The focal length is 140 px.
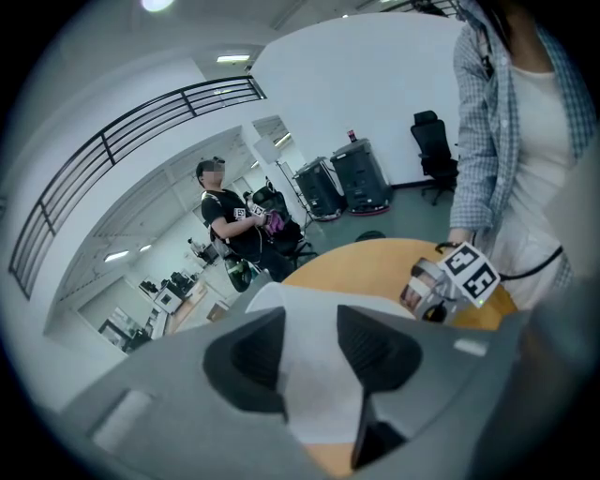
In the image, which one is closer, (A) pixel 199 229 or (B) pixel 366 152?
(B) pixel 366 152

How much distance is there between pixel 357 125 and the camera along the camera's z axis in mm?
1720

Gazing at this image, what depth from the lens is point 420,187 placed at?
5.914 feet

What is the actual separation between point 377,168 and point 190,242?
5.504 m

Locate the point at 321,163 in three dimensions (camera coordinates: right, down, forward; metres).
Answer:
(0.254, -1.224, 2.139)

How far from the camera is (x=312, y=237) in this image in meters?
2.291

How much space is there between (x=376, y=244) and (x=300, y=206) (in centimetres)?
215.4

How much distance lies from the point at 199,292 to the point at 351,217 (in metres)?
2.846

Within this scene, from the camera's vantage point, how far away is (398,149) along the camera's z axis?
1646 millimetres

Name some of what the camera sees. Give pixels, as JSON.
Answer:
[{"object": "shade", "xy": [308, 308]}]

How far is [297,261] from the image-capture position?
1.972 metres

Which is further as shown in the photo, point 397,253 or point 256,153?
point 256,153

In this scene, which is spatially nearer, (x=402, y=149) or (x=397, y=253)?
(x=397, y=253)

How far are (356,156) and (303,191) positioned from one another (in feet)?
3.683

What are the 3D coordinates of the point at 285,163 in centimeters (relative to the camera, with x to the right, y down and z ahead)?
(-57.4, -214.5, 374.0)

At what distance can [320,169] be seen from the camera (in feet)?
7.018

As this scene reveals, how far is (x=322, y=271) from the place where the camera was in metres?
0.640

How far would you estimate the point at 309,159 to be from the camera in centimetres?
259.0
